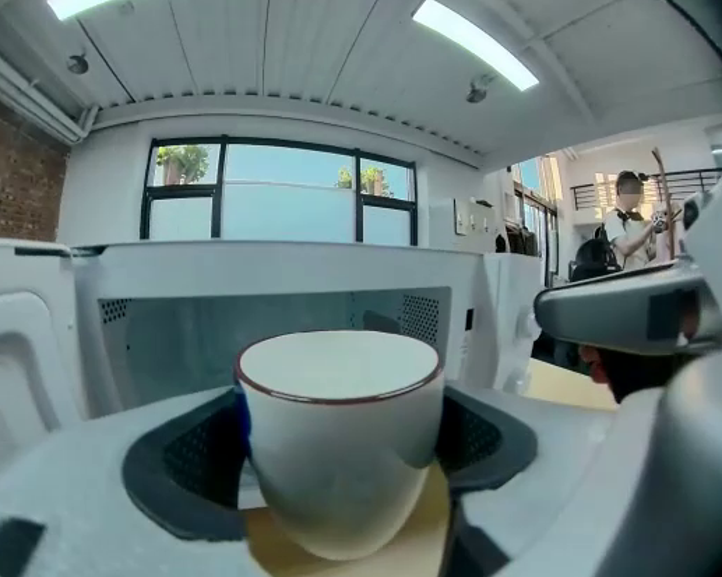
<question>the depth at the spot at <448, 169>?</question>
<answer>250.7 centimeters</answer>
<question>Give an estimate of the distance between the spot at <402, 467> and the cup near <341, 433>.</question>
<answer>4.4 centimeters</answer>
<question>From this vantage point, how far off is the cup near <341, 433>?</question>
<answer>7.3 centimeters</answer>
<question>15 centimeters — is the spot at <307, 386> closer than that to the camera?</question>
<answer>Yes</answer>
